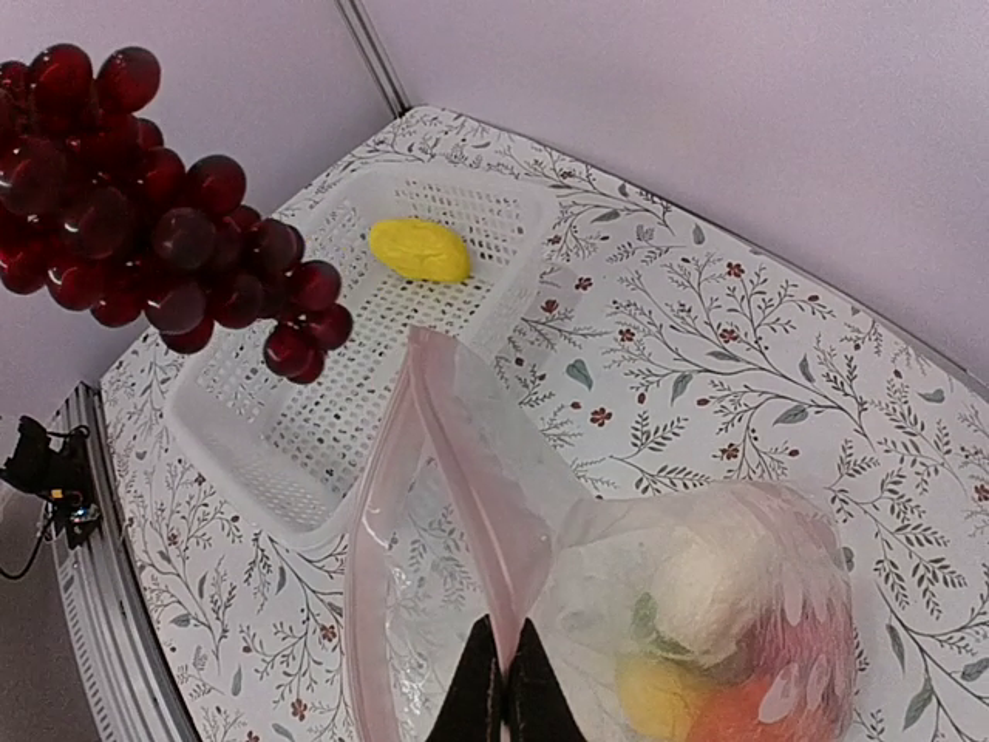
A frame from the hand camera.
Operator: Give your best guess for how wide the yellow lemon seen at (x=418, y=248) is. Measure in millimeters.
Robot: 62 millimeters.
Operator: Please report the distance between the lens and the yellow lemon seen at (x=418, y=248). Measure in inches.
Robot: 19.8 inches.
